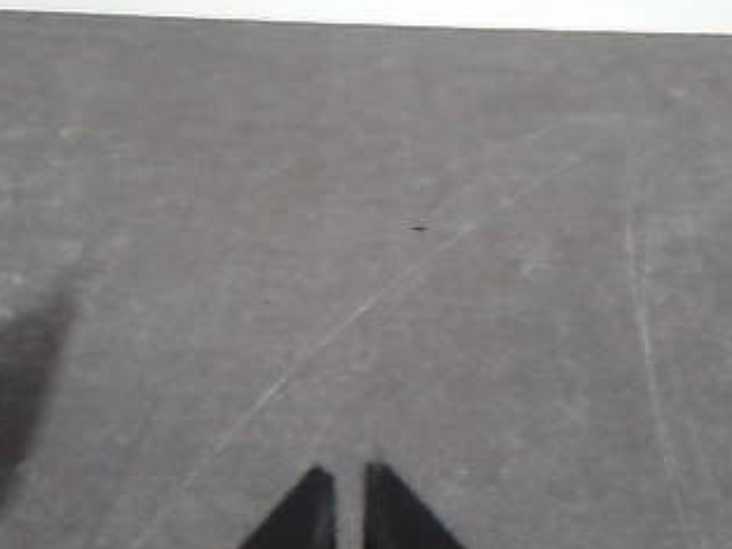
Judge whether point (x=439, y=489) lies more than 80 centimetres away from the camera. Nope.
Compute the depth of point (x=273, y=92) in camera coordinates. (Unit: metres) Roughly 0.600 metres from the viewpoint.
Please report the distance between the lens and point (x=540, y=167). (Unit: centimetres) Approximately 53.3 centimetres.
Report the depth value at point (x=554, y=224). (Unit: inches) The depth is 18.9 inches.
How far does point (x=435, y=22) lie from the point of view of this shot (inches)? Point (x=435, y=22) sits about 27.8 inches away.
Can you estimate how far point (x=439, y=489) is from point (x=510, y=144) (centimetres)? My estimate is 27.2 centimetres.
